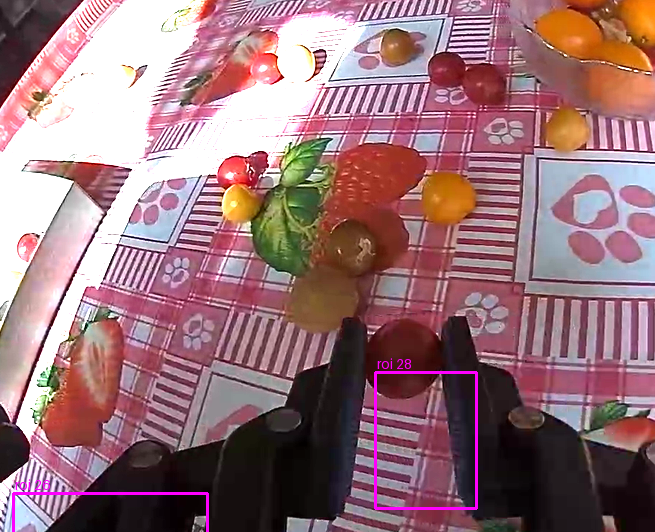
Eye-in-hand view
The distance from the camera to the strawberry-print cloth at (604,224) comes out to 16 cm.
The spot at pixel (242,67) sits 31 cm from the camera.
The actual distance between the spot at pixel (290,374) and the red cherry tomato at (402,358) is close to 8 cm.
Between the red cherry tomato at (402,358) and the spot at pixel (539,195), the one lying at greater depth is the spot at pixel (539,195).
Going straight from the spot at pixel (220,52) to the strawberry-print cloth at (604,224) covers 31 cm.
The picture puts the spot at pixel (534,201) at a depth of 18 cm.
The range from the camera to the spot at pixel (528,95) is 20 cm.
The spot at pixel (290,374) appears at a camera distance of 18 cm.
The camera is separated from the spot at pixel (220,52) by 34 cm.
